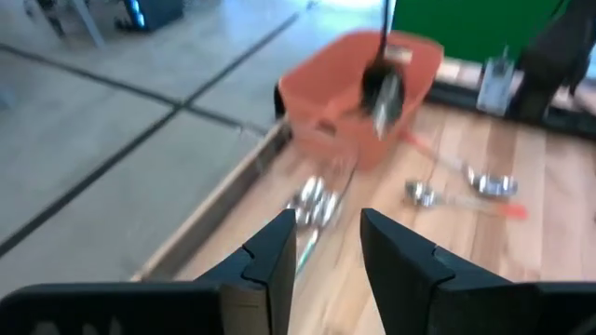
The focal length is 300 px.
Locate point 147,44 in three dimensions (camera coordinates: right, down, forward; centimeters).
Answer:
(-140.3, -116.1, 273.7)

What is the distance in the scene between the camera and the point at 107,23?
3.100m

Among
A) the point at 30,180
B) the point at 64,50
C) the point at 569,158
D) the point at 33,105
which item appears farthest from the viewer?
the point at 64,50

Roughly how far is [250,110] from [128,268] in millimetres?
1150

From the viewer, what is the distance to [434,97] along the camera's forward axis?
59.6cm

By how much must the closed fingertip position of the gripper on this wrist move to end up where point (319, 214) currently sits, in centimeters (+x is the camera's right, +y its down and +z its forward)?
(1.6, 4.1, 30.6)

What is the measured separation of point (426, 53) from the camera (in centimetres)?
53.2

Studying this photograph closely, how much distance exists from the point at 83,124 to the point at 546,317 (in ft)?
7.991

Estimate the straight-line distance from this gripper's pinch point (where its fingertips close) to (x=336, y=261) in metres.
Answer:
0.295

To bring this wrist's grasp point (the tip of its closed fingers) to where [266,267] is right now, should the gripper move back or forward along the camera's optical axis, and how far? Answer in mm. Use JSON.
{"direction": "back", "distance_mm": 45}

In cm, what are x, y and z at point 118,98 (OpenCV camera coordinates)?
(-130.7, -52.2, 214.5)

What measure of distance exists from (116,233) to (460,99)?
147.8 centimetres

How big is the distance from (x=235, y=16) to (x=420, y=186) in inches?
126.34

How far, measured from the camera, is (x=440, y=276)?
0.198ft

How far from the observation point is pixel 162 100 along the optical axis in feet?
6.869

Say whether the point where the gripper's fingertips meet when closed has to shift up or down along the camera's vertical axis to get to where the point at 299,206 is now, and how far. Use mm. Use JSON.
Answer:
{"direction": "down", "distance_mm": 31}

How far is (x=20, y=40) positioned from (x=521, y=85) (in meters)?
4.046

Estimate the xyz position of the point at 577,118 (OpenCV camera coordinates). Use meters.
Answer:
(0.490, -0.092, 0.528)

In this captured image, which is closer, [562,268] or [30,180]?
[562,268]

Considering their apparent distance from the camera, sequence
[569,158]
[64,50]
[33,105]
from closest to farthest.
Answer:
[569,158], [33,105], [64,50]

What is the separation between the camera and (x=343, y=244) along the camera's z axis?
40.2cm

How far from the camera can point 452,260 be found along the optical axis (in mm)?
68

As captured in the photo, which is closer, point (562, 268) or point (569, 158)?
point (562, 268)

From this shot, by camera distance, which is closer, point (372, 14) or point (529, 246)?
point (529, 246)

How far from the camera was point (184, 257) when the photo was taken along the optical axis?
391 mm

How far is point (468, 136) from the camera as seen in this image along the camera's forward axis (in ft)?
1.756

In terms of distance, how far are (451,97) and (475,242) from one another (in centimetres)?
31.5
